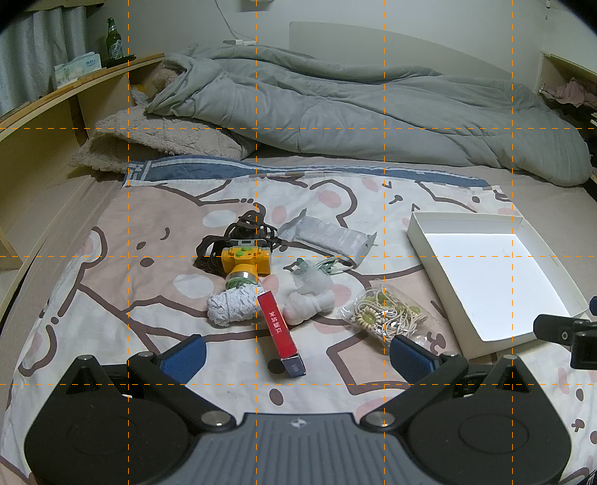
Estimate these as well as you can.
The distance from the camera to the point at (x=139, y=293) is 0.36 m.
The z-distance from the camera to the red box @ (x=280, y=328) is 0.29 m.
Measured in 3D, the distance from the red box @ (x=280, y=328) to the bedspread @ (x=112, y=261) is 0.32 m.
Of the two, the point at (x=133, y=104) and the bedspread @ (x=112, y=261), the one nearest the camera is the bedspread @ (x=112, y=261).
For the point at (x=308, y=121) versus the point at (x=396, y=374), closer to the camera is the point at (x=396, y=374).
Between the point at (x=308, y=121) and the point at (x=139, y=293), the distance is 0.60 m.
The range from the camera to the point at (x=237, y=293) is 0.35 m.
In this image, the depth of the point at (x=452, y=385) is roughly 0.08 m.
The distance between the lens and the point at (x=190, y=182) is 0.57 m.
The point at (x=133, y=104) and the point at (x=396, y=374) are 1.12 m apart.
